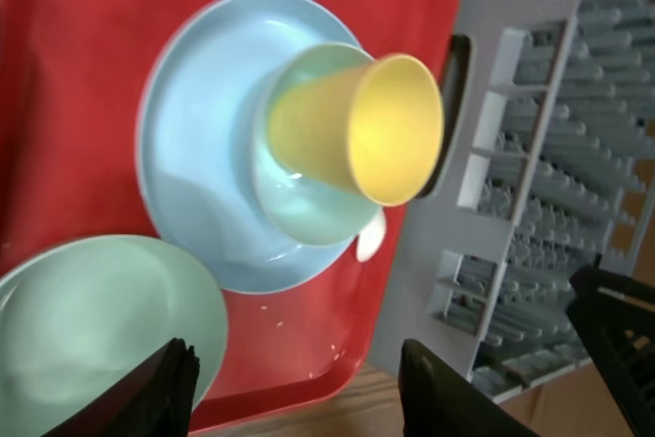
### For the fingertips to meet the yellow cup, what sideways, vertical and forward/back shift is required in metres?
right 0.045 m, up 0.010 m, forward 0.184 m

### How much space is there between your fingertips and the white spoon in metres?
~0.251 m

### Determine the vertical component, in the gripper camera image, of the red serving tray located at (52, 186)'s offset from the gripper's pointing line. Give it in metres.
up 0.003 m

### The red serving tray — depth in metres?
~0.190 m

### Checking alignment with the red serving tray: does the arm go left or right?
left

